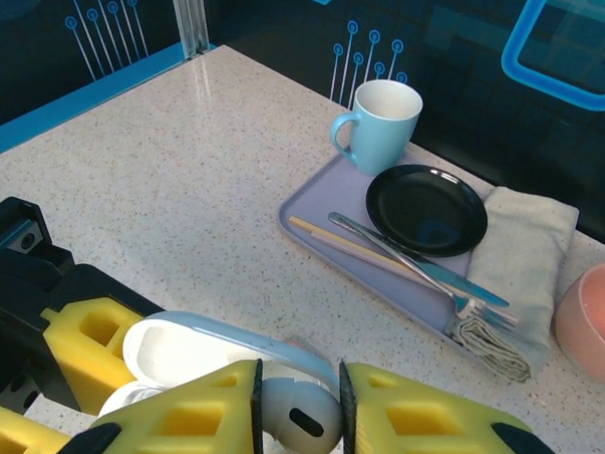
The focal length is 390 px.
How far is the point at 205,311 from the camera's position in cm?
41.1

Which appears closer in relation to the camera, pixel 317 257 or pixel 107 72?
pixel 317 257

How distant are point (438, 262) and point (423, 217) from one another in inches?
2.50

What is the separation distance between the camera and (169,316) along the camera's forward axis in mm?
101

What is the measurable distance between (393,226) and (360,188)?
7.9 centimetres

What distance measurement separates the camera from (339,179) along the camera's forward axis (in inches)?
21.13

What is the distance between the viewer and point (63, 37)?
1.970ft

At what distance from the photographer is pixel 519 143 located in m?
0.50

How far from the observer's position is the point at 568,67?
1.393 feet

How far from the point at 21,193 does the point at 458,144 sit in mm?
591

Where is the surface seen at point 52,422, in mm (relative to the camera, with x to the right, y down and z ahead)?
(-221, 173, 337)

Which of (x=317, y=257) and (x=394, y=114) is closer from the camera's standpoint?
(x=317, y=257)

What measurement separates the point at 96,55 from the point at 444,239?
0.62 m

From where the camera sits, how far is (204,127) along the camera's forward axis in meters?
0.60

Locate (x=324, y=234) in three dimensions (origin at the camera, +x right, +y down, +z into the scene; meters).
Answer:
(0.026, 0.009, 0.471)

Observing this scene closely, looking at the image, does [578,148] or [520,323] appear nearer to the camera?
[520,323]

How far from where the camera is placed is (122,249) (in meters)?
0.45
